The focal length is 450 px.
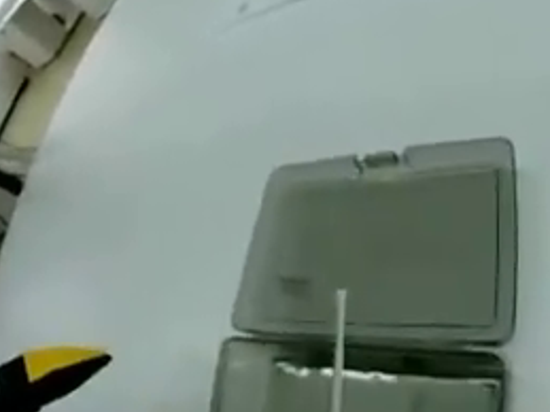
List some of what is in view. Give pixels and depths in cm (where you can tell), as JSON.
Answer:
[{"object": "divider", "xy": [340, 359]}, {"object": "box", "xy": [372, 255], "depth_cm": 25.1}]

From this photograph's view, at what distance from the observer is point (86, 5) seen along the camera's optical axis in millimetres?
3447

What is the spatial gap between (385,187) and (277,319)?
0.10m

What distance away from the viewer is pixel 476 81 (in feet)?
0.95

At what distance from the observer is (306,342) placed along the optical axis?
236 mm

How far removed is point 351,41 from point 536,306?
0.28m

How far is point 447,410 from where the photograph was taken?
0.676ft

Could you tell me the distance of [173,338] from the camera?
13.70 inches

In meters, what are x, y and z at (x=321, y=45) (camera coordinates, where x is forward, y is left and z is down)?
(0.405, -0.041, -0.152)

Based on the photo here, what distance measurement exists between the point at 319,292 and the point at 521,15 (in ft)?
0.86

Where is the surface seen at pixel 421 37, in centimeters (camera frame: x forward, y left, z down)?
(33.9, -11.6, -14.2)

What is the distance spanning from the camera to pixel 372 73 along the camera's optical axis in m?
0.35

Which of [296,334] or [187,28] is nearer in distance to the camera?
[296,334]

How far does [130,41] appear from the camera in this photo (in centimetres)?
72.8

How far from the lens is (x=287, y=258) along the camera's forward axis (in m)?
0.28

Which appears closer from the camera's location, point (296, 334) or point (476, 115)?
point (296, 334)

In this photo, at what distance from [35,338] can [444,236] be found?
0.50m

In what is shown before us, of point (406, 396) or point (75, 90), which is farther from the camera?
point (75, 90)
